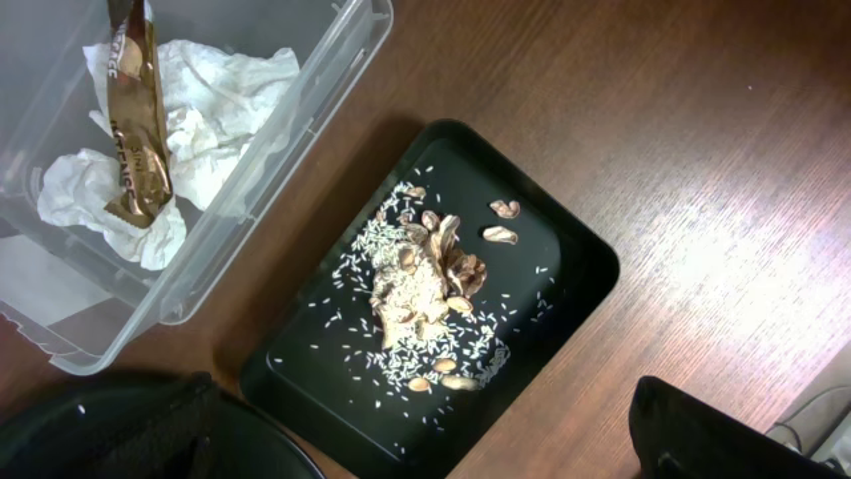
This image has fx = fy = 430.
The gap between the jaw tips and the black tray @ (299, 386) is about twelve inches.
